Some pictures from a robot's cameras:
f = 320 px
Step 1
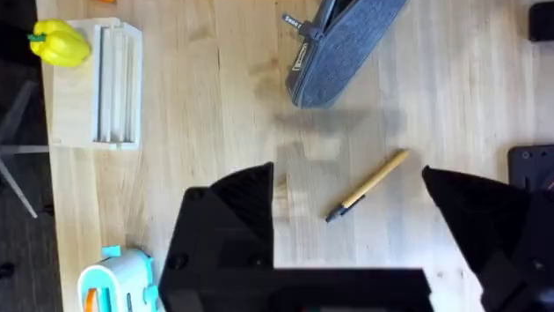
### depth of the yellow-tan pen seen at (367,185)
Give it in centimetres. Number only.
43.9

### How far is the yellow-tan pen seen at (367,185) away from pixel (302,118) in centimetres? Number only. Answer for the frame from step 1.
13.0

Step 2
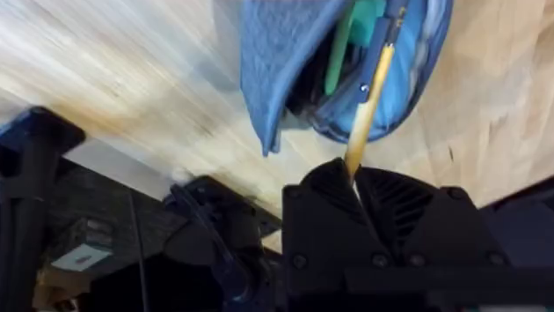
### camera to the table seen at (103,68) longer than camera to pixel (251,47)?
Yes.

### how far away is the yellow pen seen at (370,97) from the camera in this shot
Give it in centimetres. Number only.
16.8

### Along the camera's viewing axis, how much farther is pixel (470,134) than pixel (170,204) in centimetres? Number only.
8.4

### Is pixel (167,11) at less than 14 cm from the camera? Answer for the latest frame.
No.

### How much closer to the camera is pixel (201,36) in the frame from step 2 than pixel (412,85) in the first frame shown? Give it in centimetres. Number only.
18.6

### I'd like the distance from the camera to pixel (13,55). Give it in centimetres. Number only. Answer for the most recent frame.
21.8

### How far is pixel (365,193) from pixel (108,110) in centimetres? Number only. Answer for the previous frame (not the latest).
40.0

